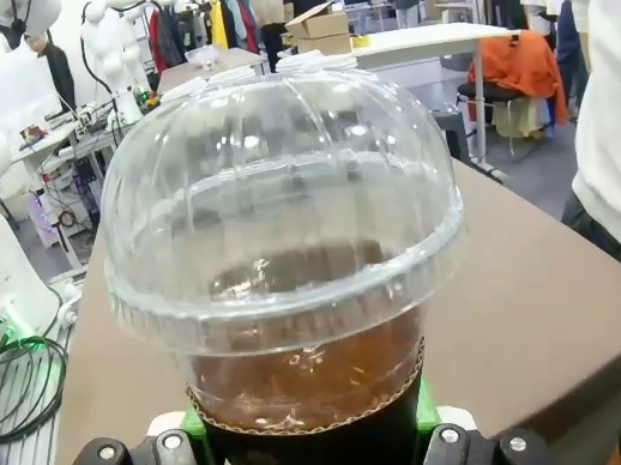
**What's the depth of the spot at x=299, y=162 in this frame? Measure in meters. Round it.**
0.08 meters.

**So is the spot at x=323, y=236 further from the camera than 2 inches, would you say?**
Yes.

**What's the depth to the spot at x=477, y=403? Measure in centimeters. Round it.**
29 centimeters.

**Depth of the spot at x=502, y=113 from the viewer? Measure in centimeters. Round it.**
272 centimeters.

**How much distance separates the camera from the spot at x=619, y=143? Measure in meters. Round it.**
0.39 meters.

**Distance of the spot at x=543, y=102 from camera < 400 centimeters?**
Yes.

